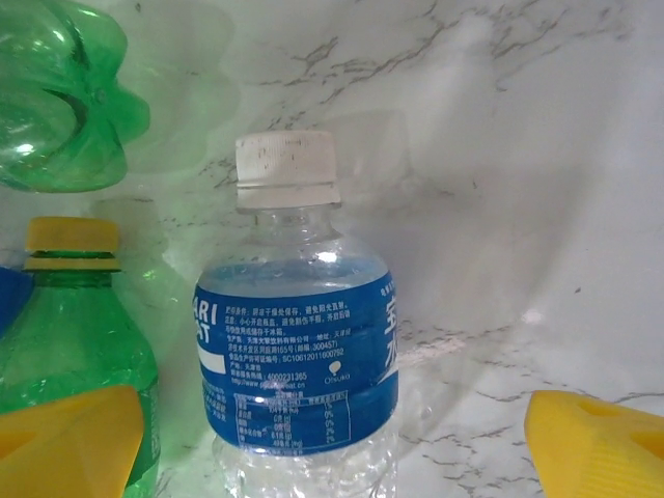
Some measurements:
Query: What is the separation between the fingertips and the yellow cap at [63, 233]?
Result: ~11.9 centimetres
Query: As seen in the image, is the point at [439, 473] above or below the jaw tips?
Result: below
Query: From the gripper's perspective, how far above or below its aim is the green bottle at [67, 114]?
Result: up 5.9 centimetres
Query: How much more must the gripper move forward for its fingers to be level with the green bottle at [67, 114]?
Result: ~5.2 centimetres
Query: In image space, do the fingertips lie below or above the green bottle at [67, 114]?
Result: below
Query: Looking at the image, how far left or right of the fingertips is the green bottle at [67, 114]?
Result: left 7.7 centimetres
